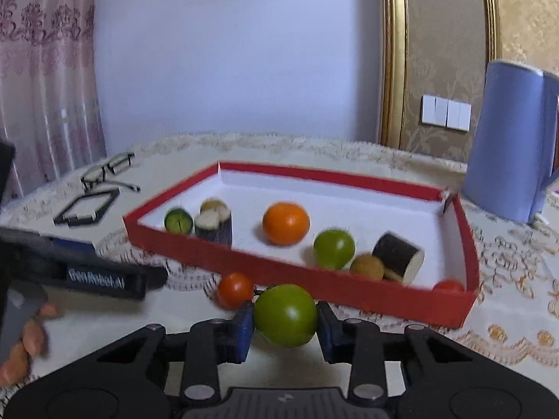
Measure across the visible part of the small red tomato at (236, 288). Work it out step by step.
Real size ≈ 2.6 cm
Edge pixels: (217, 300), (250, 280)
Size in pixels = √((250 - 217)² + (300 - 280)²) = 39 px
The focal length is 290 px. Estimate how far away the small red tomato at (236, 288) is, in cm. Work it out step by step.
Depth = focal length × real size / size in pixels = 290 × 2.6 / 39 = 19.3 cm
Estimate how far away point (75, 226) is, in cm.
31.0
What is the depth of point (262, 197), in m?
0.357
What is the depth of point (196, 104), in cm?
97.6
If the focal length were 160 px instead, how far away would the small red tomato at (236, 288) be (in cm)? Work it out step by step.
Depth = focal length × real size / size in pixels = 160 × 2.6 / 39 = 10.7 cm
